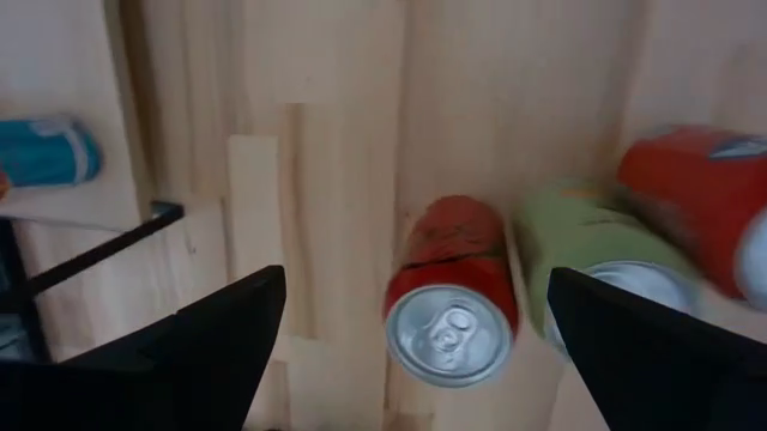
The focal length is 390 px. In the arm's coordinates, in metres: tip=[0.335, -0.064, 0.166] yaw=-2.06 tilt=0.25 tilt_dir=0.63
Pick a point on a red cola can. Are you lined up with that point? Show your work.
Red cola can: pixel (451, 315)
Where the gripper would land: (455, 188)
Error right in the picture ~ 0.006 m
Error up in the picture ~ -0.034 m
Picture right, in the arm's axes = (cos(yaw), sin(yaw)) = (cos(-2.06), sin(-2.06)) = (-0.470, -0.883)
Picture up, in the arm's axes = (-sin(yaw), cos(yaw)) = (0.883, -0.470)
Move = error right * picture right + error up * picture up = 0.006 * (-0.470, -0.883) + (-0.034) * (0.883, -0.470) = (-0.033, 0.011) m
New position = tip + move = (0.335, -0.064) + (-0.033, 0.011) = (0.302, -0.053) m
Length of the move = sqrt((-0.033)**2 + 0.011**2) = 0.035 m
Lined up (within 0.02 m)? 0.035 >= 0.02, so no
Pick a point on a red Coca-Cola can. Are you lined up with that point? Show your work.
Red Coca-Cola can: pixel (693, 168)
Where the gripper would land: (455, 188)
Error right in the picture ~ 0.107 m
Error up in the picture ~ 0.026 m
Picture right, in the arm's axes = (cos(yaw), sin(yaw)) = (cos(-2.06), sin(-2.06)) = (-0.470, -0.883)
Picture up, in the arm's axes = (-sin(yaw), cos(yaw)) = (0.883, -0.470)
Move = error right * picture right + error up * picture up = 0.107 * (-0.470, -0.883) + 0.026 * (0.883, -0.470) = (-0.027, -0.107) m
New position = tip + move = (0.335, -0.064) + (-0.027, -0.107) = (0.308, -0.171) m
Length of the move = sqrt((-0.027)**2 + (-0.107)**2) = 0.110 m
Lined up (within 0.02 m)? 0.110 >= 0.02, so no
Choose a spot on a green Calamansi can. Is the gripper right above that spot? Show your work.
Green Calamansi can: pixel (579, 232)
Where the gripper would land: (455, 188)
Error right in the picture ~ 0.058 m
Error up in the picture ~ -0.001 m
Picture right, in the arm's axes = (cos(yaw), sin(yaw)) = (cos(-2.06), sin(-2.06)) = (-0.470, -0.883)
Picture up, in the arm's axes = (-sin(yaw), cos(yaw)) = (0.883, -0.470)
Move = error right * picture right + error up * picture up = 0.058 * (-0.470, -0.883) + (-0.001) * (0.883, -0.470) = (-0.028, -0.051) m
New position = tip + move = (0.335, -0.064) + (-0.028, -0.051) = (0.307, -0.115) m
Length of the move = sqrt((-0.028)**2 + (-0.051)**2) = 0.058 m
Lined up (within 0.02 m)? 0.058 >= 0.02, so no
